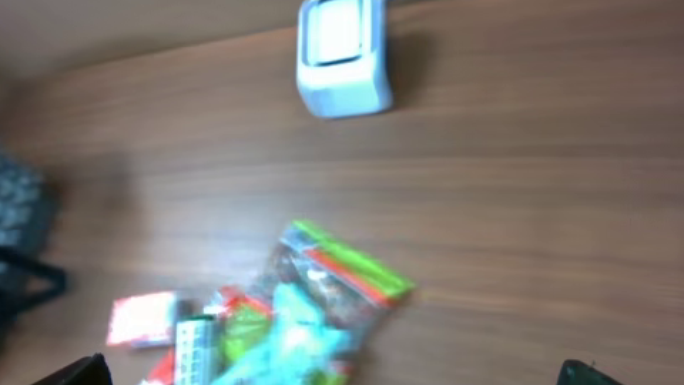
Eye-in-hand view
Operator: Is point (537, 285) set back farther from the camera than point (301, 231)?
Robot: no
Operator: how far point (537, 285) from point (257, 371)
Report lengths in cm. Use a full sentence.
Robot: The real-world distance between point (537, 285) and point (257, 371) is approximately 25.0 centimetres.
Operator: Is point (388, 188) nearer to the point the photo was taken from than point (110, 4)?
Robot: yes
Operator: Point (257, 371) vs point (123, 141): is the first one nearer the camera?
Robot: yes
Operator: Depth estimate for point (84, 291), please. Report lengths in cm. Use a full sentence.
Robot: From where the picture was taken, point (84, 291) is about 57.6 centimetres away.
